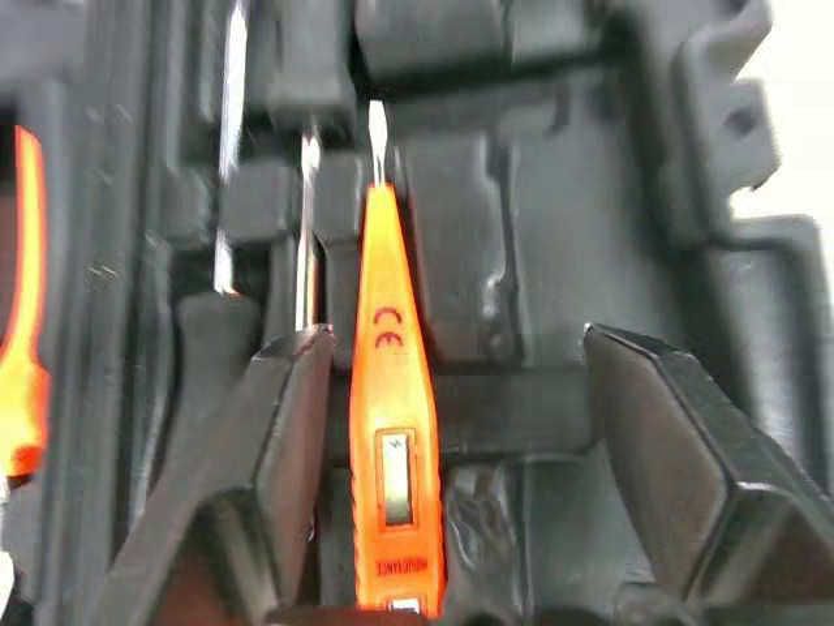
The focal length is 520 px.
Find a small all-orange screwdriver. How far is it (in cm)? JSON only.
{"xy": [387, 457], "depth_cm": 9.9}
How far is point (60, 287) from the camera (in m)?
0.125
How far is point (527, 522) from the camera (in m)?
0.101
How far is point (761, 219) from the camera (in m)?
0.097
